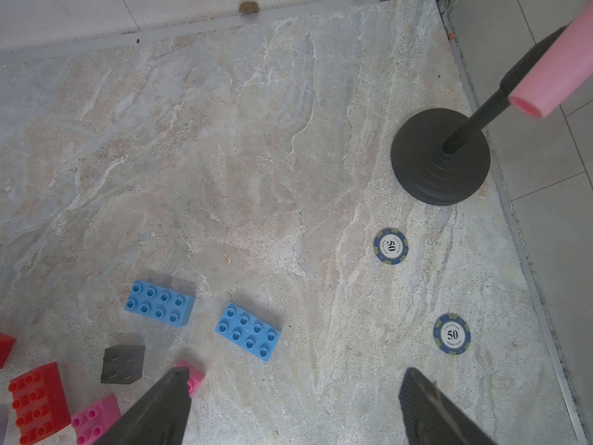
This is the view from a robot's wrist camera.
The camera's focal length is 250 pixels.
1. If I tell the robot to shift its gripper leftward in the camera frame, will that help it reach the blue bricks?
yes
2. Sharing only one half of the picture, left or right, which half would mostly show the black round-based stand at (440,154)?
right
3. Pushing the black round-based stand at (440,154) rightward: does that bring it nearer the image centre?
no
